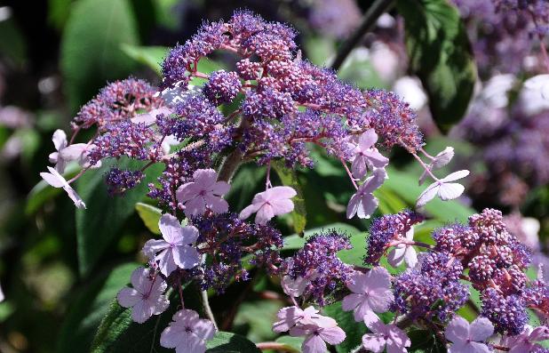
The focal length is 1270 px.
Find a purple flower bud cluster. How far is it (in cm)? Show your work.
Pixel: (233, 248)
Endpoints: (199, 252), (282, 238)
Size in the image = √((282 − 199)² + (252 − 238)²) = 84 px
Actual size ≈ 4.0 cm
Depth = focal length × actual size ÷ size in the image = 1270 × 4.0 ÷ 84 = 60.5 cm
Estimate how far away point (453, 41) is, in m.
0.888
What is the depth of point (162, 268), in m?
0.588
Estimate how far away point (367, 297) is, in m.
0.607
